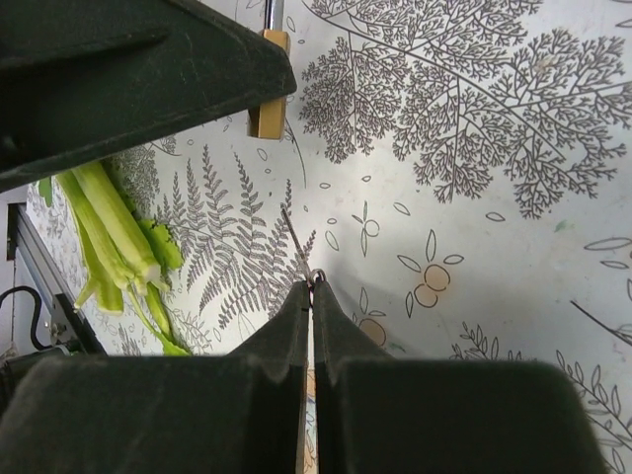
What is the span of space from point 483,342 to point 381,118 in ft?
0.283

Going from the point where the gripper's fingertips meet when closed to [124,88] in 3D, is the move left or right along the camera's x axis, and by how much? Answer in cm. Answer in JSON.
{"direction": "left", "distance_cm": 4.8}

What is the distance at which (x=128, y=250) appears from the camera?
0.825 feet

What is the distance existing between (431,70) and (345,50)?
4.0cm

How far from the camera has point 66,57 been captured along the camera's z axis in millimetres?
90

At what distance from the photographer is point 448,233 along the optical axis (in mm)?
131

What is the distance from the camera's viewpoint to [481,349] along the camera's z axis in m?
0.126

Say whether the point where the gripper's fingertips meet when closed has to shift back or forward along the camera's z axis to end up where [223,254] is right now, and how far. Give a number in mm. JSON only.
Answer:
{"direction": "forward", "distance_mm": 69}

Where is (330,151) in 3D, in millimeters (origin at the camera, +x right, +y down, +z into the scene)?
(6, -37, 162)

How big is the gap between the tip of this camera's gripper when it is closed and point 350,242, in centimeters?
2.6

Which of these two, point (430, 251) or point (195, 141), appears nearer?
point (430, 251)

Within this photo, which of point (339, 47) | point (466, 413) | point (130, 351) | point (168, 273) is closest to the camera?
point (466, 413)

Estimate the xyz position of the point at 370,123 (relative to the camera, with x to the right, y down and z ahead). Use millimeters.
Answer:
(21, -45, 148)

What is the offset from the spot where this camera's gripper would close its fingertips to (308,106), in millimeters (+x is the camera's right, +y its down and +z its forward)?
(-2, -78, 19)

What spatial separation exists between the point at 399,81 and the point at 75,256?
0.380 meters

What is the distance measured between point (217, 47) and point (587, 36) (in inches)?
3.87

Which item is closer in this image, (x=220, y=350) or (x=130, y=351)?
(x=220, y=350)

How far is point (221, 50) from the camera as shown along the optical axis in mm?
104

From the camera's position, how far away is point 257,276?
0.655ft

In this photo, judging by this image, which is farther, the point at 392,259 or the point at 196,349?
the point at 196,349

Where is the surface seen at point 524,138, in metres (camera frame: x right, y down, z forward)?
(0.061, -0.030, 0.113)

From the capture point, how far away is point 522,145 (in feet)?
0.373

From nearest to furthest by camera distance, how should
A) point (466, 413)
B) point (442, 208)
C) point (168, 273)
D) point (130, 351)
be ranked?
point (466, 413) < point (442, 208) < point (168, 273) < point (130, 351)

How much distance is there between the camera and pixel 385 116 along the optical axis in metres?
0.144

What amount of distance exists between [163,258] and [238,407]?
0.247m

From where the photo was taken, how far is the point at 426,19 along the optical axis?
13.1 centimetres

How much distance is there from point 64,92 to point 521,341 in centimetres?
14.4
